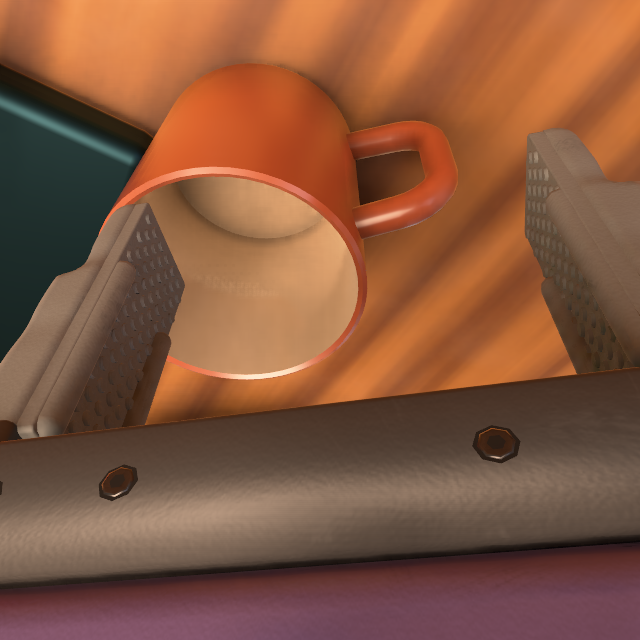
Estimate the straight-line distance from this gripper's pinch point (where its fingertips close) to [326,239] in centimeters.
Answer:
10.9

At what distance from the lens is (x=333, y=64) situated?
23.3 centimetres

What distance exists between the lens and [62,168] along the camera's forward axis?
0.787 ft

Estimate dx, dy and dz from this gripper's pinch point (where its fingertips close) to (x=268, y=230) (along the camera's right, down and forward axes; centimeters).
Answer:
(-3.0, -1.7, 13.0)

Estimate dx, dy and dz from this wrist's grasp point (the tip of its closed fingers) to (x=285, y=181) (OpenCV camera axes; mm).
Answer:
(-15, -12, 13)

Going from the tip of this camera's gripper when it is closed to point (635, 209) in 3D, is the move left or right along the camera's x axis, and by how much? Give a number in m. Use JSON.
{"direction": "right", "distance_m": 0.052}

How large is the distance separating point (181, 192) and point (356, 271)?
12.1 cm

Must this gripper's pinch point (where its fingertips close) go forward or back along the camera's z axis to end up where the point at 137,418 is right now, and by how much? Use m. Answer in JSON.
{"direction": "back", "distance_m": 0.028}

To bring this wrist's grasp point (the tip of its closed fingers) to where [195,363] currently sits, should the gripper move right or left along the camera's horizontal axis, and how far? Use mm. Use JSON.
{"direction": "left", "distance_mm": 52}

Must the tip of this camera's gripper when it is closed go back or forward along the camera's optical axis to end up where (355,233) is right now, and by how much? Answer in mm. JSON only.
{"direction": "forward", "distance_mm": 31}

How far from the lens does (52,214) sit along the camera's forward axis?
25.5cm

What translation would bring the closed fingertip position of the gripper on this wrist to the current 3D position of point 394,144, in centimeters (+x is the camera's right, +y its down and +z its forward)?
(2.4, -4.1, 7.3)

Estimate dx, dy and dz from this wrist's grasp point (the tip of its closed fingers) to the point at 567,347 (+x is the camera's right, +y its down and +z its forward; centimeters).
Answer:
(4.5, 3.3, -3.6)

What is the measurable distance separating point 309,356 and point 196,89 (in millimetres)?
112

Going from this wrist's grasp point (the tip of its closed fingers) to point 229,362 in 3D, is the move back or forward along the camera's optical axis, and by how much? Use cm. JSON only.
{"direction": "forward", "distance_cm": 7.3}

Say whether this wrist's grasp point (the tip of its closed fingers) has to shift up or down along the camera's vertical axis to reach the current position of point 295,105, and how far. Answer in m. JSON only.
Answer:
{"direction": "up", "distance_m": 0.051}

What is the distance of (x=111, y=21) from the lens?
8.83 inches

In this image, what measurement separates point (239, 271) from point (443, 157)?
0.111m

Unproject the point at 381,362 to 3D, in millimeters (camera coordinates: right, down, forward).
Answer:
(38, 26, 352)

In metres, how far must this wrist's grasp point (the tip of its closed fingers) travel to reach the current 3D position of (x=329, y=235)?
0.109
